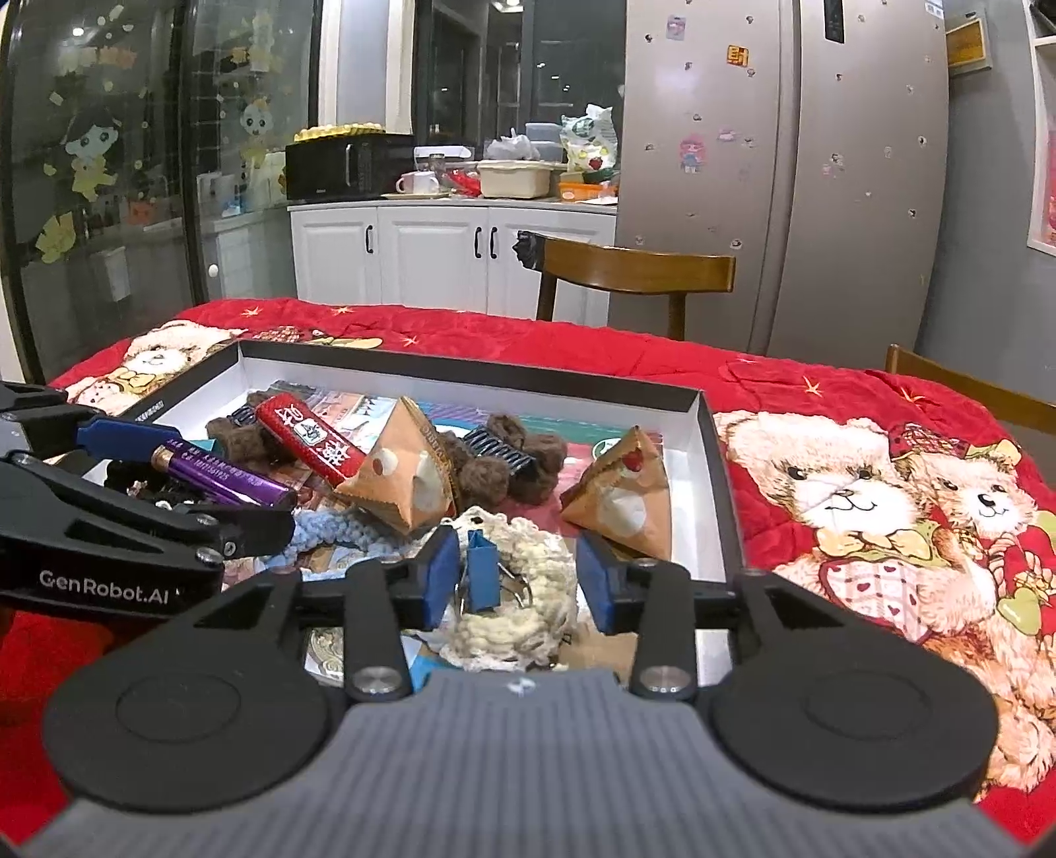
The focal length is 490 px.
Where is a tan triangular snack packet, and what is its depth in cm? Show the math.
Location: (621, 499)
Edge pixels: (593, 463), (671, 547)
Apparent span = sqrt((671 - 593)^2 + (547 - 463)^2) = 115 px
Real span: about 4.6 cm
Depth = focal length * real span / apparent span = 490 * 4.6 / 115 = 19.6 cm
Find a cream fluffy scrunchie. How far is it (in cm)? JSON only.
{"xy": [503, 639], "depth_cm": 14.7}
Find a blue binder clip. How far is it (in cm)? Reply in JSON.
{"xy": [482, 555], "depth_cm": 15.4}
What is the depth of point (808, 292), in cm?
110.9
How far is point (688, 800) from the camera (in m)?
0.036
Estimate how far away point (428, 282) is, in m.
1.771
